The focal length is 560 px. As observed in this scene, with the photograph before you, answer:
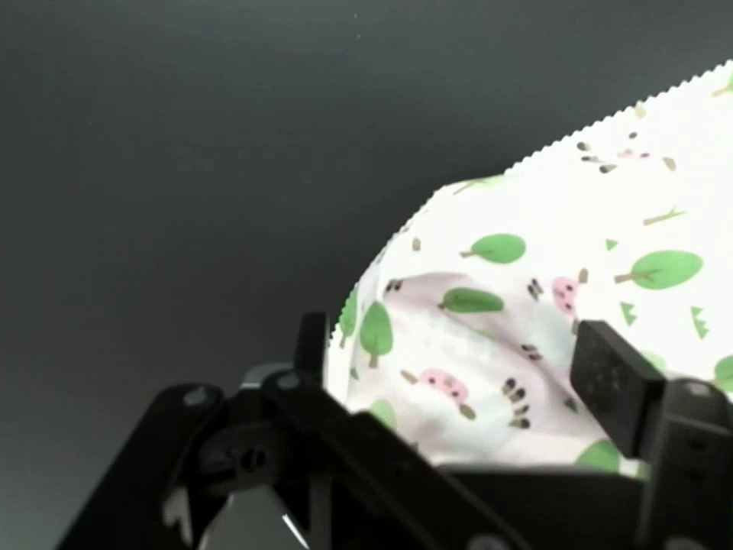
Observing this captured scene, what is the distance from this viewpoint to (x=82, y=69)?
194 mm

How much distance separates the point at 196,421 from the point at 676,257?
147 millimetres

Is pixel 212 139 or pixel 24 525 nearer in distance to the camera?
pixel 212 139

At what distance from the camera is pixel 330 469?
86 millimetres

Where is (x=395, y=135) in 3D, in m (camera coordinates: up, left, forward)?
(0.046, -0.009, 0.185)

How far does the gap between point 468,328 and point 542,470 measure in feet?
0.24

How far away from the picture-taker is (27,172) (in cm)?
20.5

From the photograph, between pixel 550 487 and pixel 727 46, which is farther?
pixel 727 46

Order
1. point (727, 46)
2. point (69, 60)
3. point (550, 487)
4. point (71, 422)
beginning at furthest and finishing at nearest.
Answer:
point (71, 422)
point (69, 60)
point (727, 46)
point (550, 487)

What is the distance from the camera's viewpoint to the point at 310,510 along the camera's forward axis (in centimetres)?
10.3

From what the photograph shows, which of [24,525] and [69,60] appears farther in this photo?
[24,525]

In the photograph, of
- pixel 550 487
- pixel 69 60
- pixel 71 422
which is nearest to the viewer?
pixel 550 487

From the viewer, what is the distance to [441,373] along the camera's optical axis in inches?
6.50

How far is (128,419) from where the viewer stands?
103 millimetres

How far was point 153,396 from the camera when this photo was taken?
0.22 m

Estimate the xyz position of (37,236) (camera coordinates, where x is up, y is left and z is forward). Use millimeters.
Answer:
(15, 125, 210)

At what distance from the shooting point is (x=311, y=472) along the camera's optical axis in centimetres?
8.9

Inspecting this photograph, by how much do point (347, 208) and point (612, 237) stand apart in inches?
3.35

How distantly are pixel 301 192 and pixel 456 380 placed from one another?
0.269 feet

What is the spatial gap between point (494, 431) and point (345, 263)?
0.07m

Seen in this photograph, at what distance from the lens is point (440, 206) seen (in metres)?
0.18

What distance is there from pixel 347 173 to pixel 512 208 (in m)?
0.06

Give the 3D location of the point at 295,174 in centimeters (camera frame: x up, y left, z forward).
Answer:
(3.5, 2.5, 19.2)
